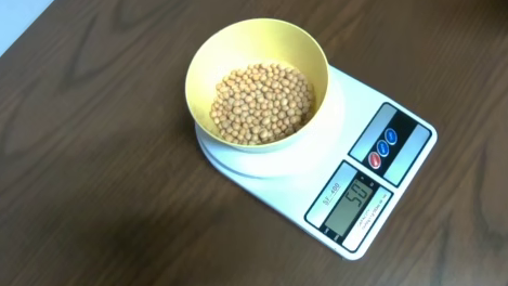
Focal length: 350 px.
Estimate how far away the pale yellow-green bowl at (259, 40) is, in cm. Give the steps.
Physical size ≈ 11.9 cm
Edge pixels: (185, 85), (328, 85)
Apparent size = 328 − 185 = 143 px
Distance from the camera = focal length × physical size / apparent size = 350 × 11.9 / 143 = 29.1 cm
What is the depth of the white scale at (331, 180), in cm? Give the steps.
Physical size ≈ 15.0 cm
Edge pixels: (270, 205), (354, 79)
Apparent size = √((354 − 270)² + (205 − 79)²) = 151 px
Distance from the camera = focal length × physical size / apparent size = 350 × 15.0 / 151 = 34.8 cm
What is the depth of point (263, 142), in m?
0.302
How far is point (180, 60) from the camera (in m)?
0.397
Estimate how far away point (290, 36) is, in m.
0.304
